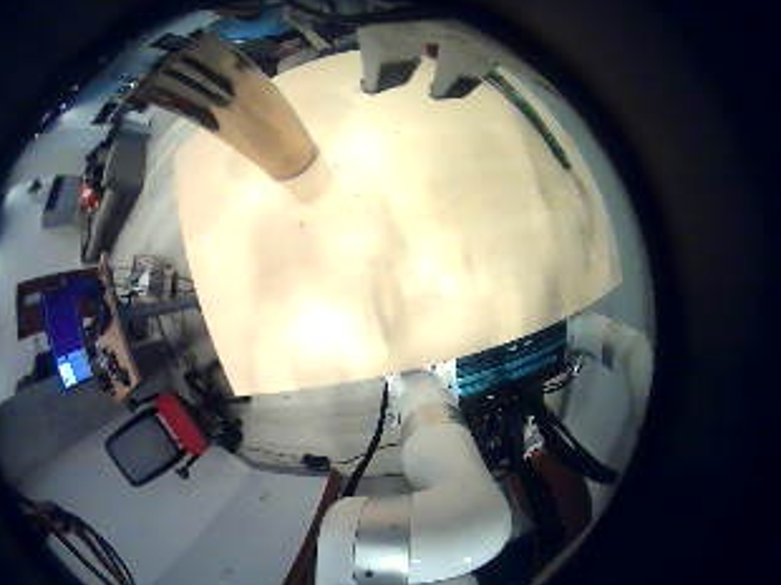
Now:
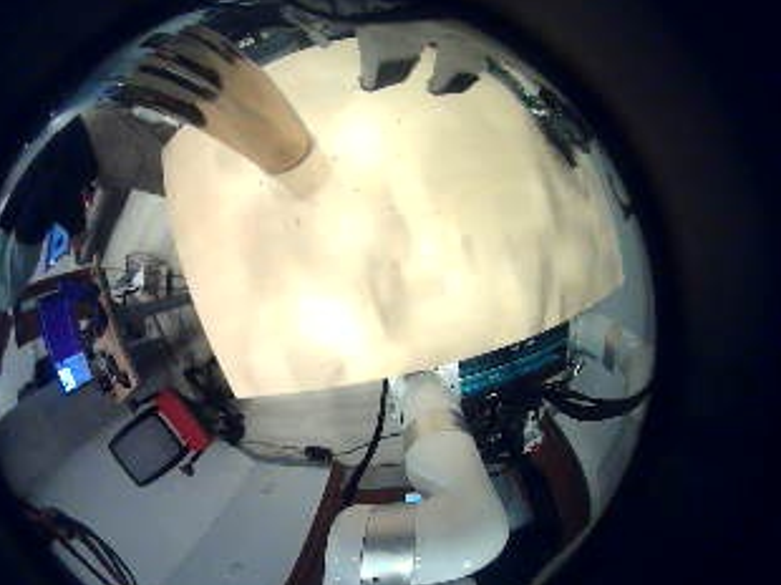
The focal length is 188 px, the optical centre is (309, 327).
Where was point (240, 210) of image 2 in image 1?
[247, 213]
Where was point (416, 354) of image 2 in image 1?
[414, 353]
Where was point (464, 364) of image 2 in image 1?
[463, 364]
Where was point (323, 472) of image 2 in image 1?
[321, 480]
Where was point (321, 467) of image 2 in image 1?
[318, 475]
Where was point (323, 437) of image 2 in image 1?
[322, 445]
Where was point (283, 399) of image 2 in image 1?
[282, 405]
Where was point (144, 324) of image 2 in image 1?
[147, 324]
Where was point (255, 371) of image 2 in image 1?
[255, 369]
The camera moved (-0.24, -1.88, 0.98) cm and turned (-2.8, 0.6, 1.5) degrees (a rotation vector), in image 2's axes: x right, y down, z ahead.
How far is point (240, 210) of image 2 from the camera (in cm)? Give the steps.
Same point in image 1: (247, 213)
Lens distortion: too large to triangulate
Estimated depth ≈ 29.8 cm
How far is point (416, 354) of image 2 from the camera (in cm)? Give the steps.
Same point in image 1: (414, 353)
Lens distortion: too large to triangulate
Estimated depth ≈ 27.8 cm
